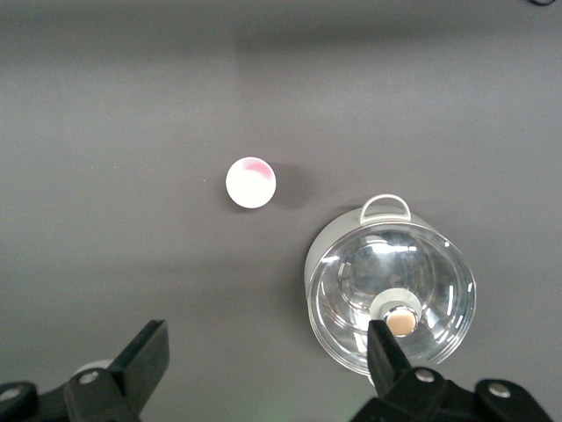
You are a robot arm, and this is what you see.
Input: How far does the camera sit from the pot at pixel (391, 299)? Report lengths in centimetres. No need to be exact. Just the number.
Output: 46
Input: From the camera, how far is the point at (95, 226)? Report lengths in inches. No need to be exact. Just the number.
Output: 25
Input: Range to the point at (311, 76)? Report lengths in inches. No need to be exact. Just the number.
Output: 22
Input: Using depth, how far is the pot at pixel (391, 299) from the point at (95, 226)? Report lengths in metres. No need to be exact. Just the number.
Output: 0.53
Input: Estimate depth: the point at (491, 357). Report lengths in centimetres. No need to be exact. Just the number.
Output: 64
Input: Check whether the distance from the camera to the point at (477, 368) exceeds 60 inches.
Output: No.
